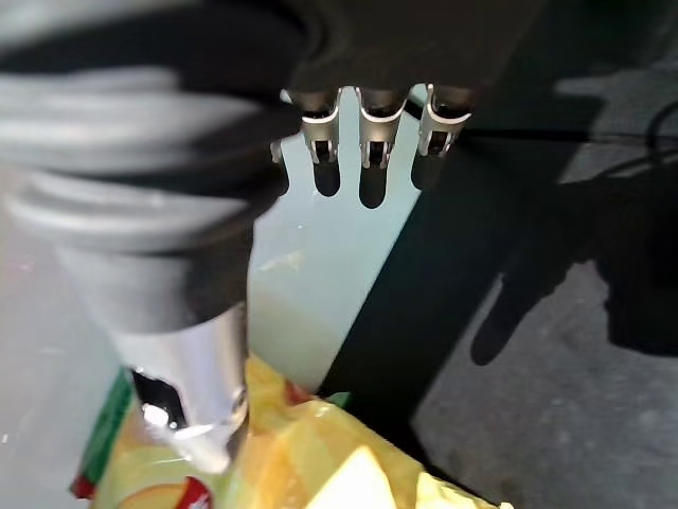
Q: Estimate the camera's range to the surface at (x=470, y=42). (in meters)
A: 0.065 meters
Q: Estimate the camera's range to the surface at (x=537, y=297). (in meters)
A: 0.192 meters
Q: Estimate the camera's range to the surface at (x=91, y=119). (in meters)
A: 0.042 meters
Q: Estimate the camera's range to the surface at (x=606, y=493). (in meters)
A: 0.142 meters
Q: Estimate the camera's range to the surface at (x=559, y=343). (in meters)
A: 0.176 meters
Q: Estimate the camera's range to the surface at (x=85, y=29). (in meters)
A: 0.036 meters
